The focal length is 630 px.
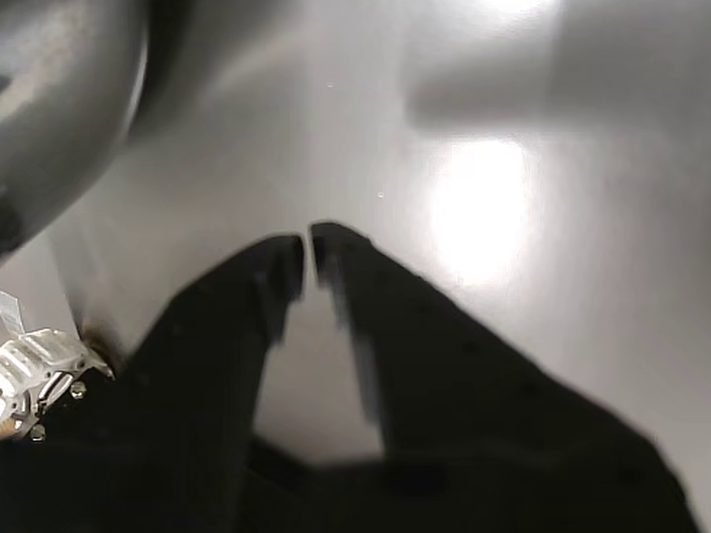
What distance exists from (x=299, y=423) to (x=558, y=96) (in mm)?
176

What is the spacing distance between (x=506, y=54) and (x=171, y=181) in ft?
0.396

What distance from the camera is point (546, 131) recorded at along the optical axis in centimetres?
12.1

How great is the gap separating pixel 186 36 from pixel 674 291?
138mm

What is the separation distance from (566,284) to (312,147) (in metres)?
0.072

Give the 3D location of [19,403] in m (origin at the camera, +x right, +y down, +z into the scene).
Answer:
(-0.161, 0.064, 0.258)

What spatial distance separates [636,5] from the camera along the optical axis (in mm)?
95

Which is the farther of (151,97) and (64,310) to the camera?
(64,310)

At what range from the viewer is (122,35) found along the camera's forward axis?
0.427 feet

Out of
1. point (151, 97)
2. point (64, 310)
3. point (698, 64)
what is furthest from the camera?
point (64, 310)

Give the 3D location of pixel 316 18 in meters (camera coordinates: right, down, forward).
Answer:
(-0.009, -0.057, 0.132)

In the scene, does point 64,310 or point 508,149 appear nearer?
point 508,149

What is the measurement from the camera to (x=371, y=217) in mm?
161

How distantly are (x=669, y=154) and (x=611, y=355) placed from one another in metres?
0.058

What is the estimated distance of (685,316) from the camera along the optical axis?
12.7cm

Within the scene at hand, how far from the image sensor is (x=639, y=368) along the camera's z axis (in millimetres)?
142

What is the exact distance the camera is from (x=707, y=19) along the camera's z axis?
8.8 cm

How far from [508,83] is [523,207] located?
30mm

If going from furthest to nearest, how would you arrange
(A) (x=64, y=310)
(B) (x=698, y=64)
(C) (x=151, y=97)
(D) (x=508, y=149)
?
1. (A) (x=64, y=310)
2. (C) (x=151, y=97)
3. (D) (x=508, y=149)
4. (B) (x=698, y=64)

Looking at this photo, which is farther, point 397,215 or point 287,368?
point 287,368

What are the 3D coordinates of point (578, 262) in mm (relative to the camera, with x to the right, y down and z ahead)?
(51, -1, 136)

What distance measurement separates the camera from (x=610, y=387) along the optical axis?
0.496 feet

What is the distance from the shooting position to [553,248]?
0.137 m
